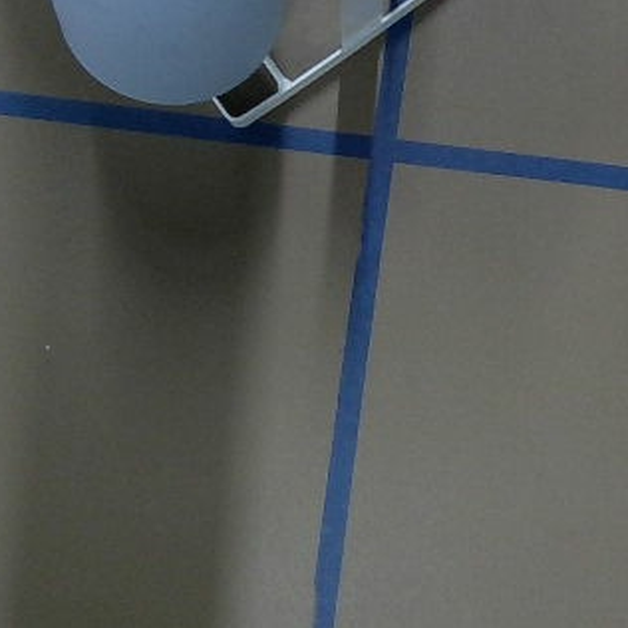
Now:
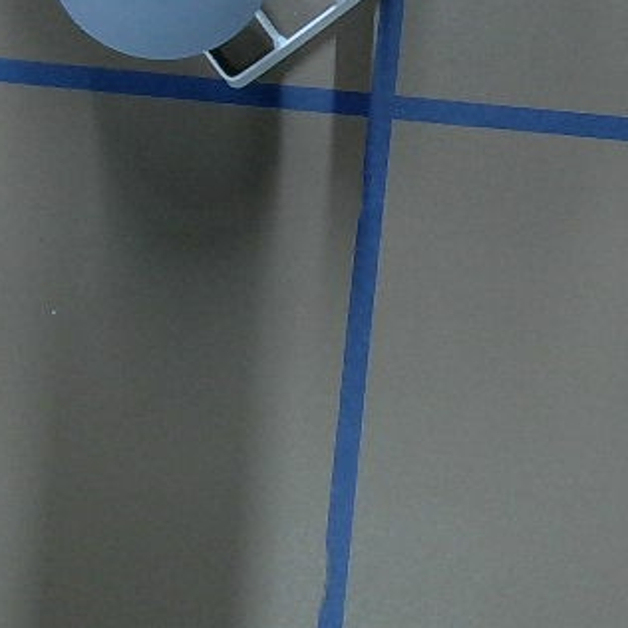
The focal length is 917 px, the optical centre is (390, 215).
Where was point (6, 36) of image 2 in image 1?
[9, 69]
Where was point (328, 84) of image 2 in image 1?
[331, 126]
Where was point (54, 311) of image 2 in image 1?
[50, 345]
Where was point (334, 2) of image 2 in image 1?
[340, 47]
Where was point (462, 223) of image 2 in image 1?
[458, 267]
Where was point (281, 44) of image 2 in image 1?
[285, 87]
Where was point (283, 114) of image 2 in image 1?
[284, 154]
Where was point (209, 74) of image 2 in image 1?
[212, 114]
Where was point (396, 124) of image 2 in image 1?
[397, 167]
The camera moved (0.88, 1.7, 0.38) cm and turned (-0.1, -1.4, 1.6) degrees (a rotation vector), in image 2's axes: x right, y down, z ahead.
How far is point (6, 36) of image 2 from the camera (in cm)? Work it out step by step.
In image 1: (9, 69)
Lens distortion: small
Without the rotation = (9, 69) rotated by (0.1, 1.4, -1.6) degrees = (31, 79)
Disparity in y = 79 - 36 = 43 px
Pixels from centre = 79 - 215 = -136 px
Depth = (focal length * move down - pixels from centre * move ahead) / disparity = (917 * 1.7 - (-136) * 0.38) / 43 = (1558.9 - (-51.68)) / 43 = 1610.58 / 43 = 37.5 cm
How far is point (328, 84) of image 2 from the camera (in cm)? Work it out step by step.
In image 1: (331, 126)
Lens distortion: small
Without the rotation = (331, 126) rotated by (0.1, 1.4, -1.6) degrees = (351, 126)
Disparity in y = 126 - 84 = 42 px
Pixels from centre = 126 - 215 = -89 px
Depth = (focal length * move down - pixels from centre * move ahead) / disparity = (917 * 1.7 - (-89) * 0.38) / 42 = (1558.9 - (-33.82)) / 42 = 1592.72 / 42 = 37.9 cm
